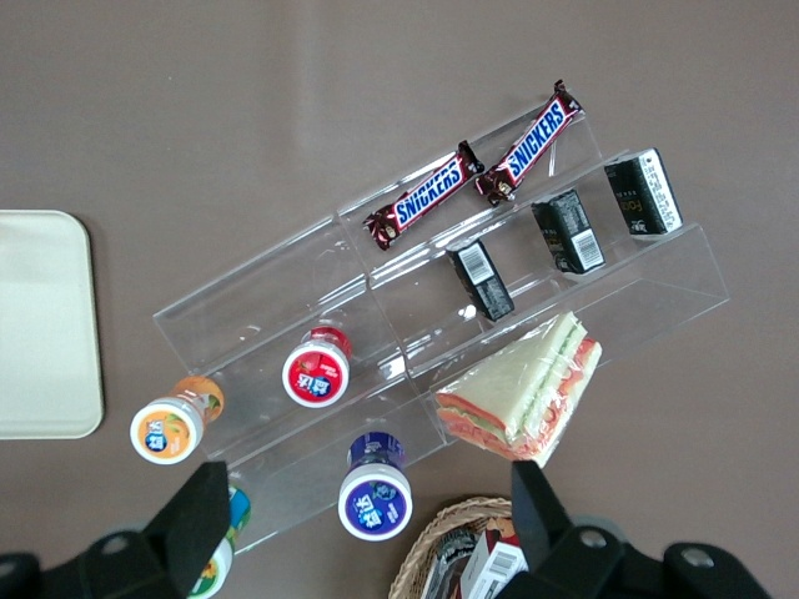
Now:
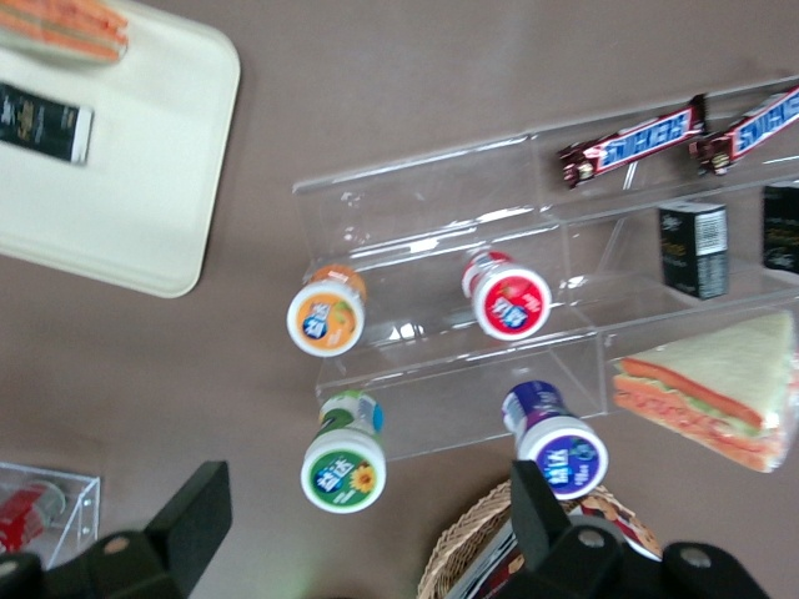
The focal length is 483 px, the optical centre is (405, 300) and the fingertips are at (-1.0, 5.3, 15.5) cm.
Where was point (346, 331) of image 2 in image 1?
[183, 437]
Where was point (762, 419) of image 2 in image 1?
[506, 426]
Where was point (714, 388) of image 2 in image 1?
[481, 406]
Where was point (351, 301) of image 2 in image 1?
[179, 411]
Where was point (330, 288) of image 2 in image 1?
[158, 405]
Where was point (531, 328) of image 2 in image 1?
[337, 392]
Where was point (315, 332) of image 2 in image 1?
[157, 445]
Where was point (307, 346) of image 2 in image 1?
[155, 458]
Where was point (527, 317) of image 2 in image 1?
[330, 383]
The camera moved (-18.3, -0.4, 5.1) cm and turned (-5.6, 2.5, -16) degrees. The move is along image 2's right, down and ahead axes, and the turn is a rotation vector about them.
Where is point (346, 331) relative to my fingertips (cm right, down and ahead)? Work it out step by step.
Match in image 1: (183, 437)
Lens distortion: small
Corrected for the turn = (183, 437) rotated by (5.6, -2.5, 16) degrees = (138, 321)
Parallax in x = 138 - 346 = -208 px
Pixels from centre = 138 - 405 = -267 px
Depth = (focal length * move right - pixels from centre * move ahead) / parallax = (483 * (-18.3) - (-267) * 5.1) / (-208) = (-8838.9 - (-1361.7)) / (-208) = -7477.2 / (-208) = 35.9 cm
Right of the camera = (x - centre x) * depth / focal length = (346 - 405) * 35.9 / 483 = -4.4 cm
Down from the camera = (y - centre y) * depth / focal length = (331 - 300) * 35.9 / 483 = 2.3 cm
From the fingertips = (right, down, depth) - fingertips = (-4.4, 2.3, 35.9) - (-1.0, 5.3, 15.5) = (-3.4, -3.0, 20.4) cm
Between the fingers? no
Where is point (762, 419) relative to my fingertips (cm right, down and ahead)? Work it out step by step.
Match in image 1: (506, 426)
Lens distortion: small
Corrected for the turn = (506, 426) rotated by (5.6, -2.5, 16) degrees = (451, 396)
Parallax in x = 451 - 762 = -311 px
Pixels from centre = 451 - 405 = 46 px
Depth = (focal length * move right - pixels from centre * move ahead) / parallax = (483 * (-18.3) - 46 * 5.1) / (-311) = (-8838.9 - 234.6) / (-311) = -9073.5 / (-311) = 29.2 cm
Right of the camera: about 21.9 cm
Down from the camera: about 7.4 cm
From the fingertips = (right, down, depth) - fingertips = (21.9, 7.4, 29.2) - (-1.0, 5.3, 15.5) = (22.9, 2.1, 13.7) cm
Between the fingers? no
